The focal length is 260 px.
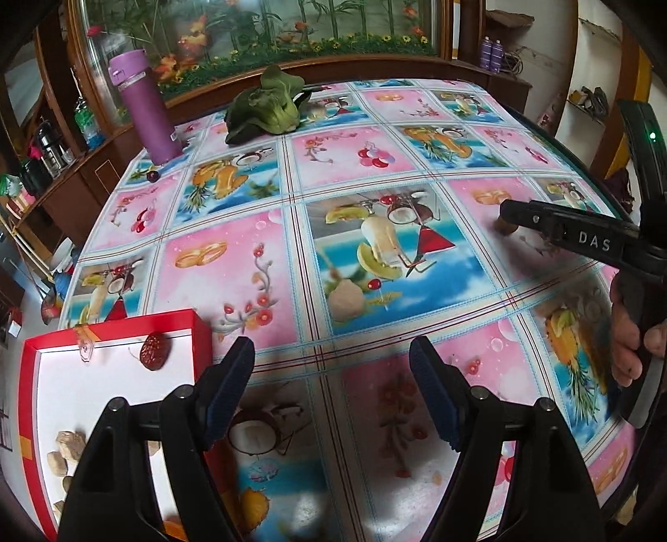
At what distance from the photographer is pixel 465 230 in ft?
0.641

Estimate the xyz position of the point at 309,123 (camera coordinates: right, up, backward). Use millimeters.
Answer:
(-32, 229, -339)

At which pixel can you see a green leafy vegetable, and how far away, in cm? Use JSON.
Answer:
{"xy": [267, 109], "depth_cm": 27.9}

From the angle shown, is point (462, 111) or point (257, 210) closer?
point (257, 210)

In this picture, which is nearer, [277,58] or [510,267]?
[510,267]

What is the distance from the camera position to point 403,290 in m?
0.170

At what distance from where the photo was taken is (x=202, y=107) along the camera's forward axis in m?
0.871

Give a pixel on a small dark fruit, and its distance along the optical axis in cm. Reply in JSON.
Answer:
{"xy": [153, 176], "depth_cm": 29.6}

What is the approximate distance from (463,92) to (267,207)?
50.1 centimetres

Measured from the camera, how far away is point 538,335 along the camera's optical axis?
0.447 feet

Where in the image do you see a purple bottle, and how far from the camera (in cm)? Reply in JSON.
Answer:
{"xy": [144, 109], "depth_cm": 25.2}

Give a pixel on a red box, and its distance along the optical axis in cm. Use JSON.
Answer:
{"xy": [200, 334], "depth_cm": 14.2}

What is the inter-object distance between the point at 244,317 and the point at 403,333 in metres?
0.106

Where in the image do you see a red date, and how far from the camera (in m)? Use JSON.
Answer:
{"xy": [153, 352], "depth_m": 0.136}

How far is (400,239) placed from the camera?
0.195 metres

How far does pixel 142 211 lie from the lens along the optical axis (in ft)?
0.862

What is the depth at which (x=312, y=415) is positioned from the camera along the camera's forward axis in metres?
0.129

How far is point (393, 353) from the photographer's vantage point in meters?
0.146

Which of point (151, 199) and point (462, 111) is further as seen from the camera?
point (462, 111)

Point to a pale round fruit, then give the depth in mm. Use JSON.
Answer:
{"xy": [344, 300], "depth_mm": 167}

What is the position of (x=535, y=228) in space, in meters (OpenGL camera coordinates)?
(0.148, 0.034, -0.140)

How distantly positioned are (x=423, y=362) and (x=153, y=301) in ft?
0.688

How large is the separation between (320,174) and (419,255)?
13.7cm
